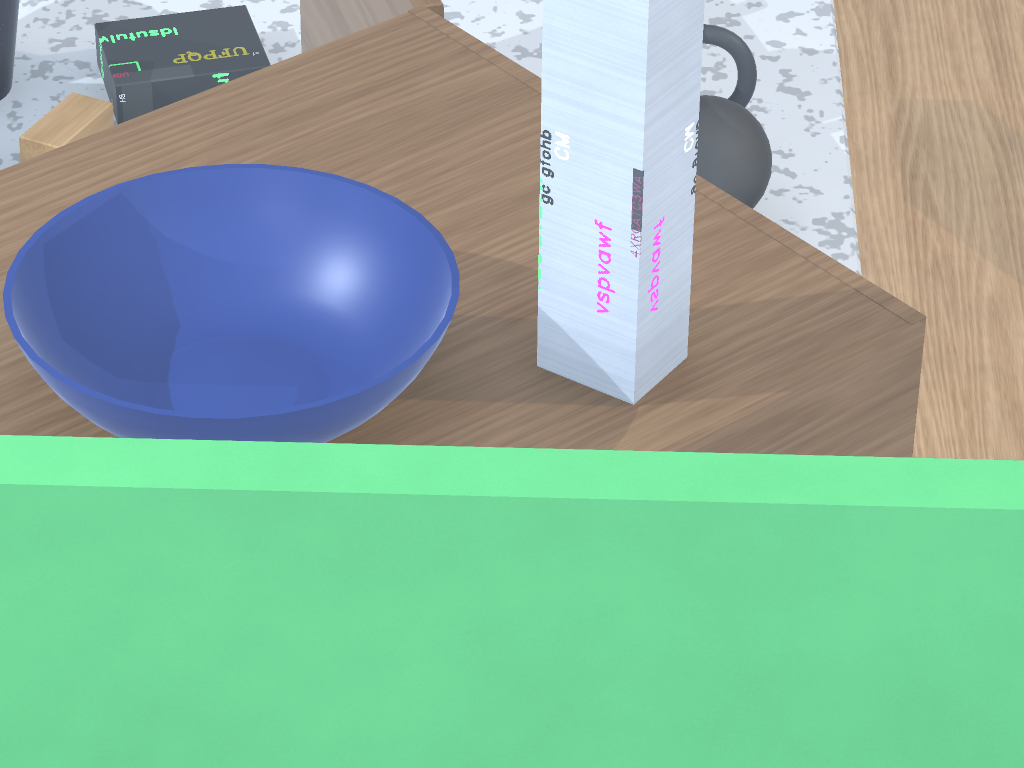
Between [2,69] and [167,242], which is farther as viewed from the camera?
[2,69]

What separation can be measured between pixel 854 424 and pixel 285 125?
0.939 feet

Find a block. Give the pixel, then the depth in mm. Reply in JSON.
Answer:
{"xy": [66, 124], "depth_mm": 1703}

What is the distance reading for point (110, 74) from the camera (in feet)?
5.686

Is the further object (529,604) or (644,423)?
(644,423)

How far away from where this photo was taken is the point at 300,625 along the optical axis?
825mm

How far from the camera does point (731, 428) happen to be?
1.224m

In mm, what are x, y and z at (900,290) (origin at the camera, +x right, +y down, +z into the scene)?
(386, -93, 3262)

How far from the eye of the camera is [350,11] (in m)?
1.602

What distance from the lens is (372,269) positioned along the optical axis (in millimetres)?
1256

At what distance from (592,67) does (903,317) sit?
192 millimetres

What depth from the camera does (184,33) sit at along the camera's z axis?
69.41 inches

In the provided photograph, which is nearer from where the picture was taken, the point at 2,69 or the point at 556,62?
the point at 556,62

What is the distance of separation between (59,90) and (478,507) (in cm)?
100.9

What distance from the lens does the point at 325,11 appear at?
65.19 inches

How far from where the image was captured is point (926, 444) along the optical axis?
10.019ft

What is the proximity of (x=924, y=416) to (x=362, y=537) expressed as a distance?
2.321m

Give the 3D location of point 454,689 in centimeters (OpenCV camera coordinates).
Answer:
(-1.5, 7.8, 83.6)
